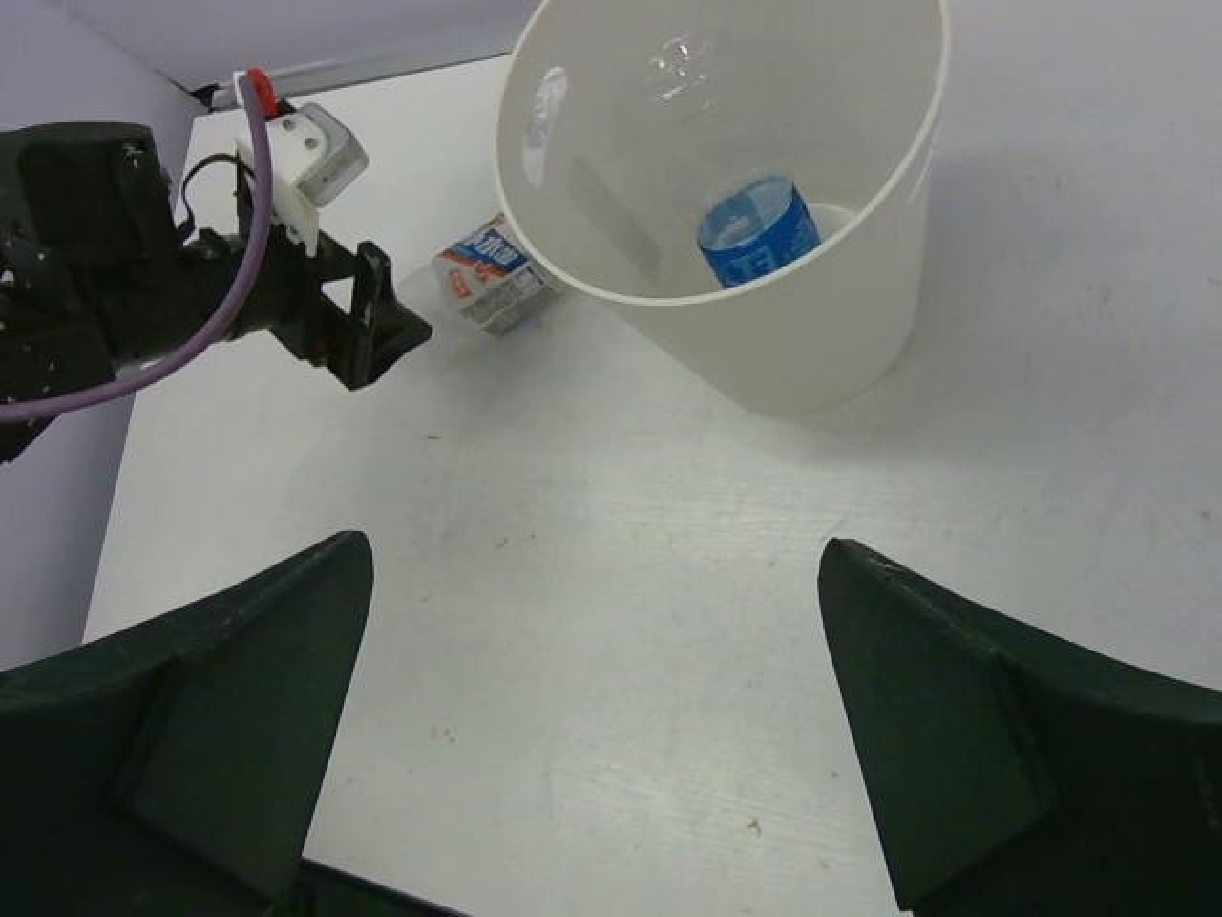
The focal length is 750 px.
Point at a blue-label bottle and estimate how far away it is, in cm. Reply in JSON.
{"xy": [755, 234], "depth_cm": 42.1}
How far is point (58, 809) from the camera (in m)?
0.064
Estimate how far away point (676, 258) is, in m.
0.502
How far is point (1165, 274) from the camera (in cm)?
43.6
